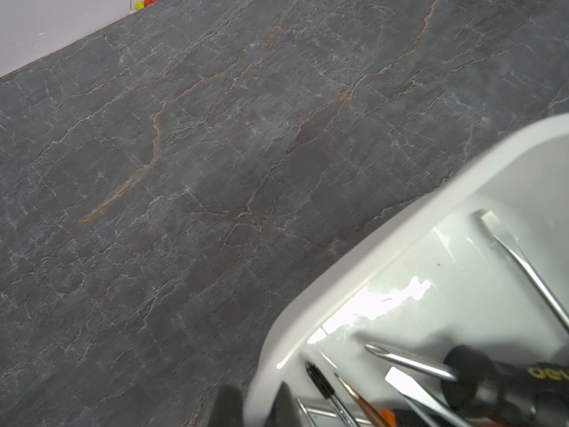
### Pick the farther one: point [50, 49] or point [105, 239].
point [50, 49]

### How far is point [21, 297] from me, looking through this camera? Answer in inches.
8.1

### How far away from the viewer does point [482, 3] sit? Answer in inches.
12.2

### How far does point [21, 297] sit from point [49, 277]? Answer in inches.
0.9

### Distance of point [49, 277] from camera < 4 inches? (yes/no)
no

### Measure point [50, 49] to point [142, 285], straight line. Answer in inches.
10.5

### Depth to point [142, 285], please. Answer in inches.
8.3

